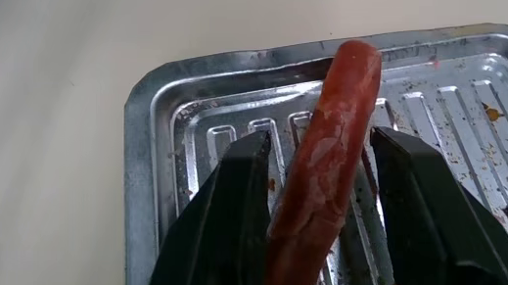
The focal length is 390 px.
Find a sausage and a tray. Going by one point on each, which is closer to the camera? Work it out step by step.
Sausage: at (307, 219), depth ≈ 9.2 cm
Tray: at (484, 92), depth ≈ 12.9 cm
Depths: 9.2 < 12.9
Answer: sausage
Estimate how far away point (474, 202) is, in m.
0.066
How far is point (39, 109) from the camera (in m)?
0.124
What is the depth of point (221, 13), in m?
0.145
